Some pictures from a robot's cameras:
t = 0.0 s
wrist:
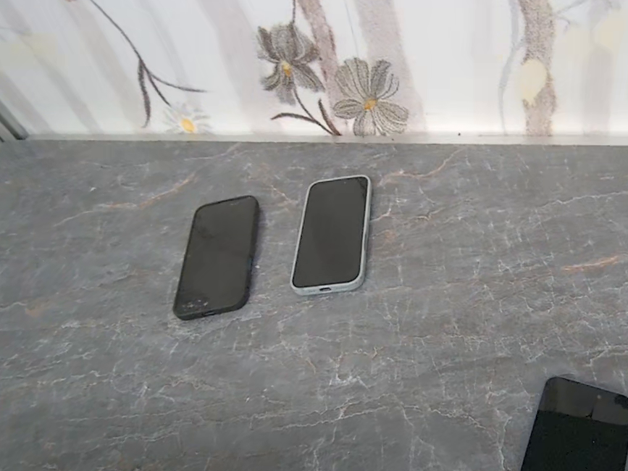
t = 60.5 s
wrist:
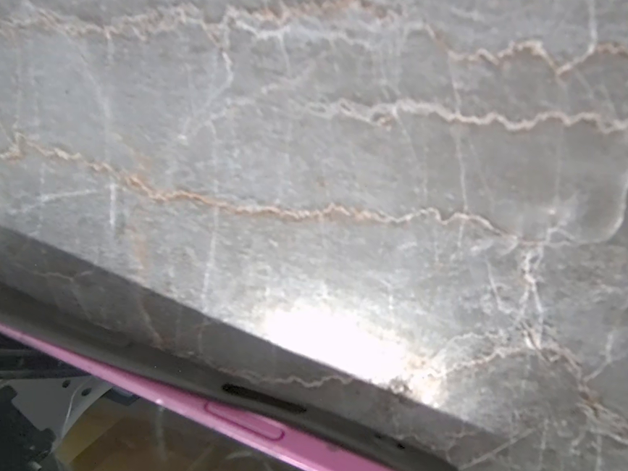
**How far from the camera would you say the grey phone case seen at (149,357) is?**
12.3 centimetres.

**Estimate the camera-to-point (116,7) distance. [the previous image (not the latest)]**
71.6 centimetres.

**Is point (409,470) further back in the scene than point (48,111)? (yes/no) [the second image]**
No.

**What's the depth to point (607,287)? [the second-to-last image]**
39.1 centimetres.

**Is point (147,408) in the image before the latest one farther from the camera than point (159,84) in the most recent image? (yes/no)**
Yes.

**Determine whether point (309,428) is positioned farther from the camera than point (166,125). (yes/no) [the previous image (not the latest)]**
No.

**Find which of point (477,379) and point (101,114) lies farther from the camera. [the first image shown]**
Point (101,114).

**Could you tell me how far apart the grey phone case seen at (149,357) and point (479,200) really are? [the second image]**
8.2 centimetres.

